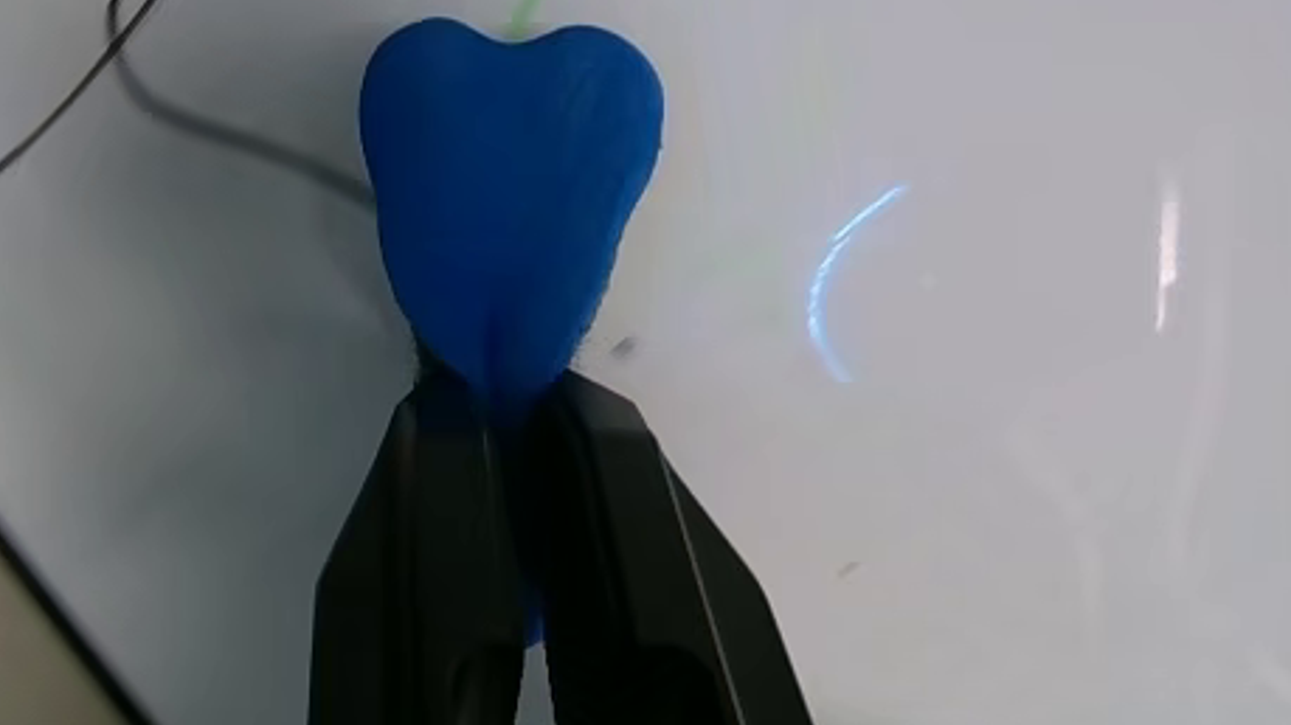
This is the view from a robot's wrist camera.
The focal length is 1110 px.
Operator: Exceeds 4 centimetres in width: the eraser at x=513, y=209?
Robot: no
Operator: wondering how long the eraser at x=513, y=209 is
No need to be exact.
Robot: 4 centimetres
